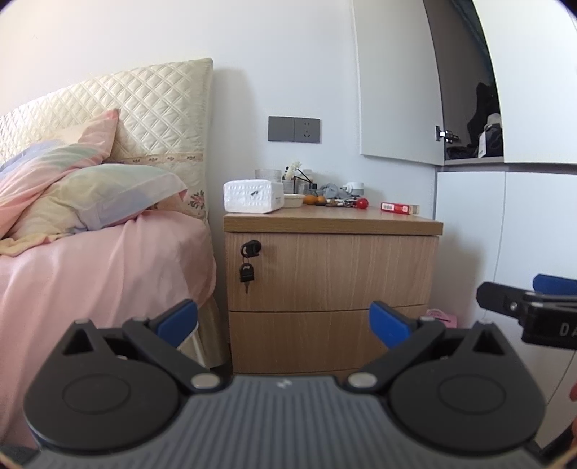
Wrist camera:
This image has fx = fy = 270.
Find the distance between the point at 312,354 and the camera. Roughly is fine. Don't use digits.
Forty-eight centimetres.

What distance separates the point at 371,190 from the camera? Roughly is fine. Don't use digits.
Eighty-nine centimetres.

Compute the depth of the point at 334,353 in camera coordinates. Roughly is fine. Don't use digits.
Forty-nine centimetres.

